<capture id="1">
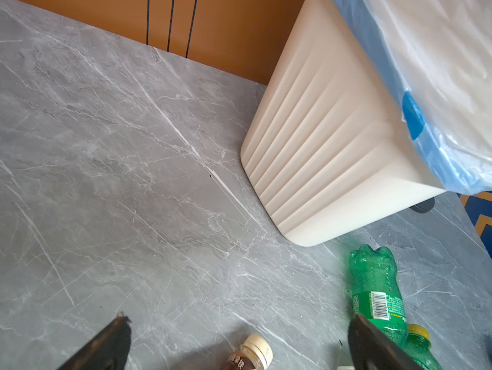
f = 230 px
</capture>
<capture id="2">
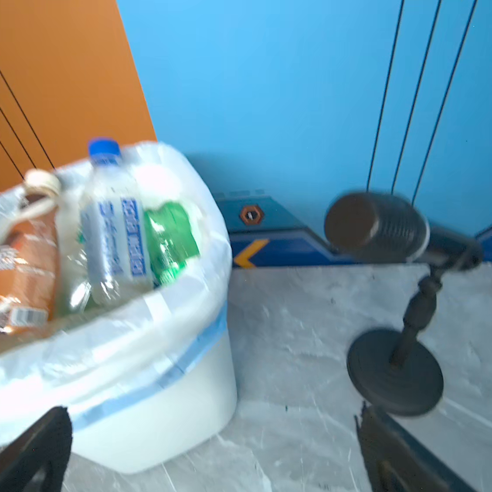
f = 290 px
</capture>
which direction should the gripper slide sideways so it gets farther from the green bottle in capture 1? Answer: left
